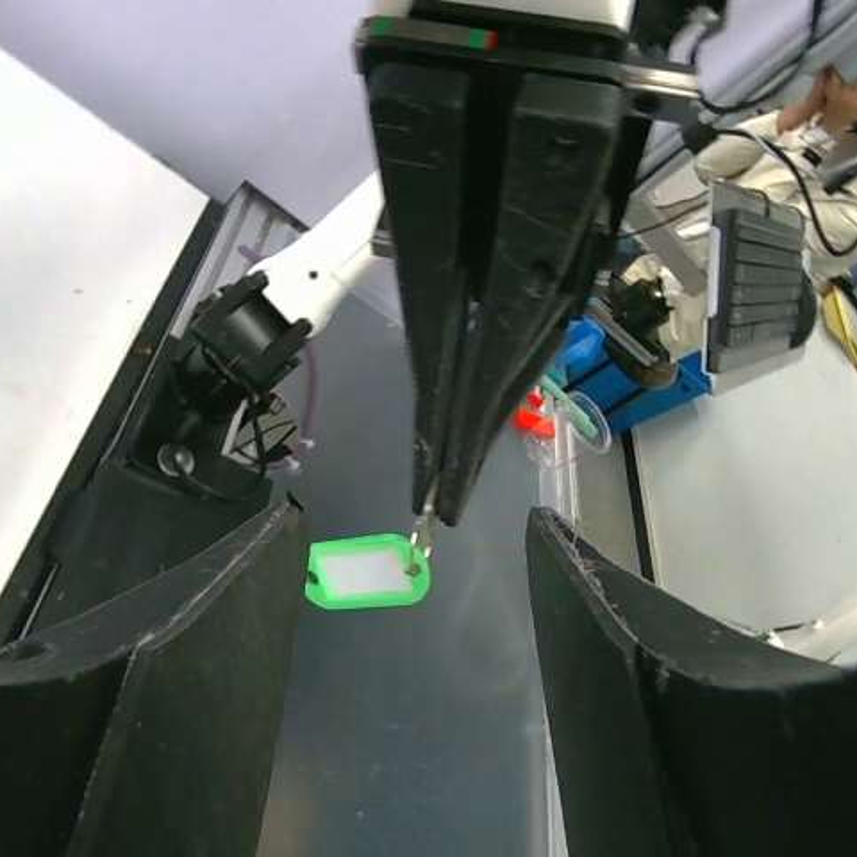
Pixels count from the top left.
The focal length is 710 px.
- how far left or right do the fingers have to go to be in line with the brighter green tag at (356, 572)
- left by 2 centimeters
